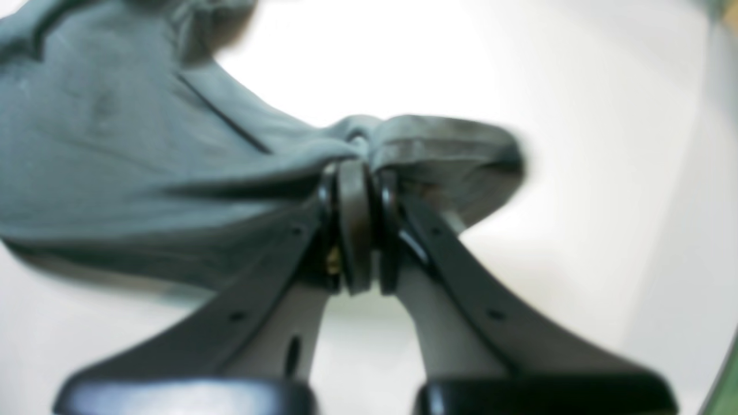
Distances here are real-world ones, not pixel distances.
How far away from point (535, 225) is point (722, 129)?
226 mm

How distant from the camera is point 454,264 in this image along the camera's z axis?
0.234 feet

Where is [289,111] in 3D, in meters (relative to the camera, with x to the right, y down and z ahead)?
(-0.072, -0.086, 0.282)

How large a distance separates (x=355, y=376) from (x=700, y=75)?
0.45 metres

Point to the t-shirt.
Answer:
[116, 161]

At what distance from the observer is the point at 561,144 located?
0.29m

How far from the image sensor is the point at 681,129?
0.30 metres

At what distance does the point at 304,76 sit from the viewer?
11.46 inches

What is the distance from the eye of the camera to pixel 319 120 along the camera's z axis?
0.28 meters

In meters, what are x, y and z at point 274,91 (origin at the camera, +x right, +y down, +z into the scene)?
(-0.087, -0.105, 0.286)

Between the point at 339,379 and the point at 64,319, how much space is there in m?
0.22

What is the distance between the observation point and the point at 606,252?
0.28 meters

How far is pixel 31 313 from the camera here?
243 mm

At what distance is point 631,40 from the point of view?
319 millimetres

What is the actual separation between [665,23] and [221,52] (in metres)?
0.45
